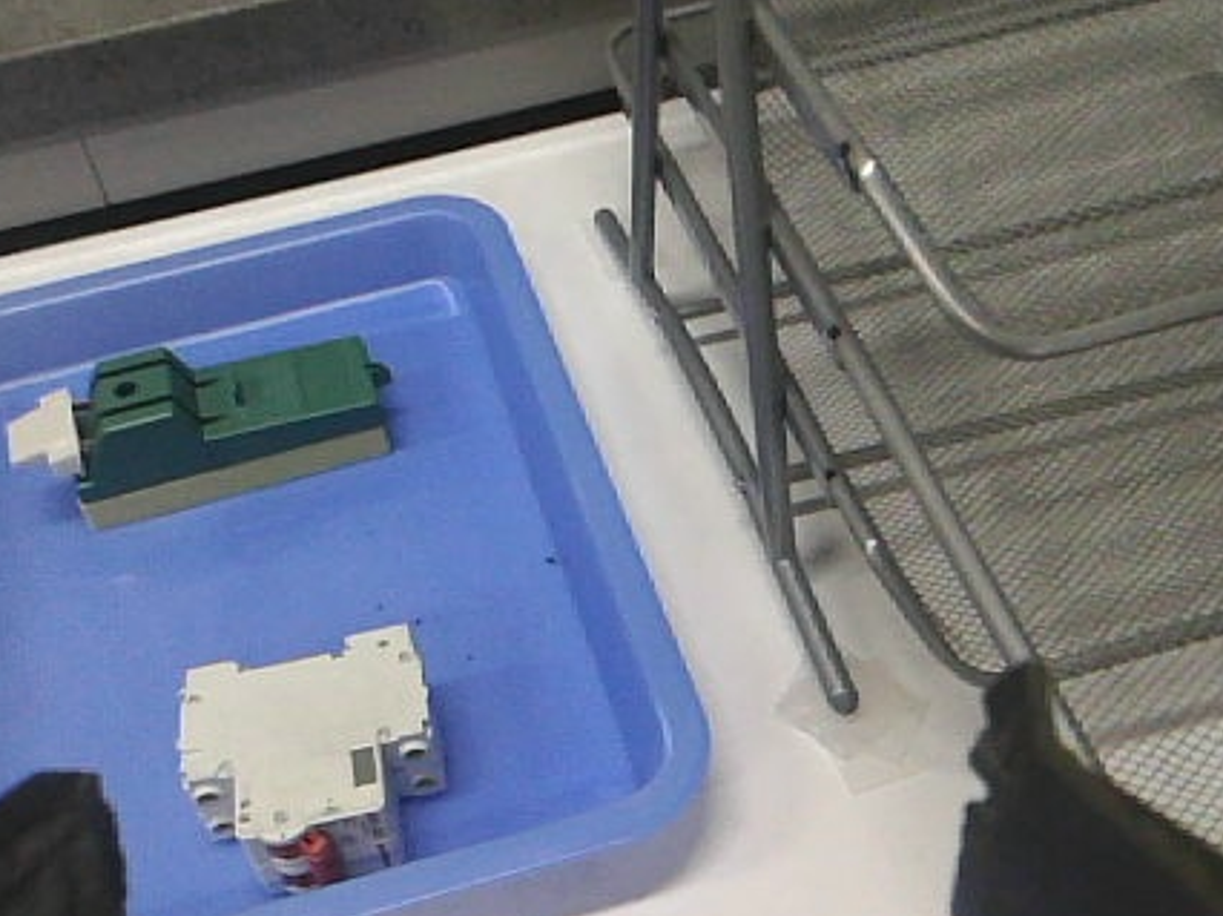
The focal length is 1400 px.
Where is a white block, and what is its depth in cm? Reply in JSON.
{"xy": [314, 765], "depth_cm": 41.6}
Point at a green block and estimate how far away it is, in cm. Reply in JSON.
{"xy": [222, 429], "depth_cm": 52.5}
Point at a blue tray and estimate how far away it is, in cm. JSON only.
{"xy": [615, 549], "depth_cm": 47.0}
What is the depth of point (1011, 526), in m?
0.487
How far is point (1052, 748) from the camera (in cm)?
10.2
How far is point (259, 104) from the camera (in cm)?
64.3
